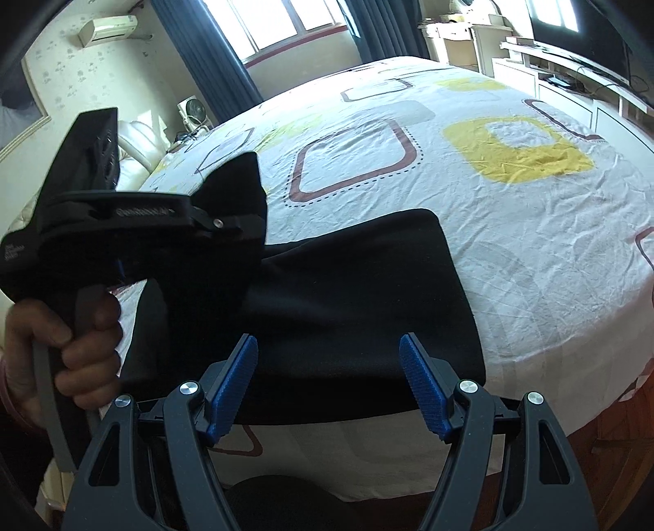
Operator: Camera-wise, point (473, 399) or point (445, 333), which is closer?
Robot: point (473, 399)
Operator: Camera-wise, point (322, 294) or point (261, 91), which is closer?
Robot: point (322, 294)
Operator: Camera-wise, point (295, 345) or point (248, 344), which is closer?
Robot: point (248, 344)
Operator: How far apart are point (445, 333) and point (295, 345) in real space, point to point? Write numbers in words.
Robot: four inches
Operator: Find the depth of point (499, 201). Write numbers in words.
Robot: nine inches
